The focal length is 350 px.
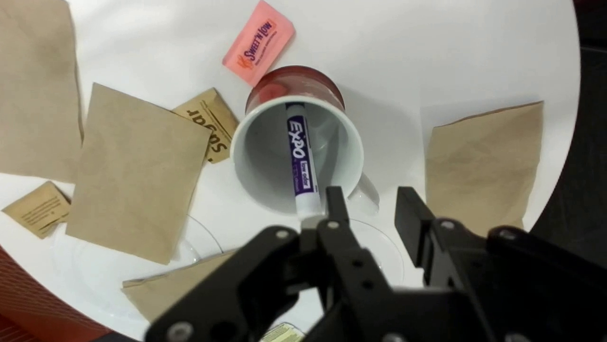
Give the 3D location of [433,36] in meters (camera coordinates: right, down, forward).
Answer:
(0.105, -0.112, 0.288)

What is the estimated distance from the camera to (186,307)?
0.284 ft

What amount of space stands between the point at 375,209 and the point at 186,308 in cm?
19.6

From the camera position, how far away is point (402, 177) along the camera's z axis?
0.353 meters

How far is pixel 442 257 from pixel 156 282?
1.225ft

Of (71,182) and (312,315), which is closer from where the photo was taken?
(71,182)

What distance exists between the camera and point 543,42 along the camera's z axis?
29.3cm

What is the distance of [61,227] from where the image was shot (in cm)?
36.3

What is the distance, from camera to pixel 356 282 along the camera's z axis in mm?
89

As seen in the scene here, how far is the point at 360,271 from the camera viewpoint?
9.4 cm

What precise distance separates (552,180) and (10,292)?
1.038 metres

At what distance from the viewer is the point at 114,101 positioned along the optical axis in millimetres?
305

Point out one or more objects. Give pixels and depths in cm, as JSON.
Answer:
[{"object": "tan paper squares", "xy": [138, 173], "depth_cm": 33.6}, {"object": "purple marker", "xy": [299, 152], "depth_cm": 26.2}, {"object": "tan sugar packet", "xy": [213, 124], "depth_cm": 31.6}]

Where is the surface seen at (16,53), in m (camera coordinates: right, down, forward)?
(-0.236, -0.096, 0.284)

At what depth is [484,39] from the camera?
291mm

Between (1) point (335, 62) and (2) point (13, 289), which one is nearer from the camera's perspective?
(1) point (335, 62)

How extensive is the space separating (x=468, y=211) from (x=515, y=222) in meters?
0.056

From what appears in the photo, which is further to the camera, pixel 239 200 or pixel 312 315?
pixel 312 315
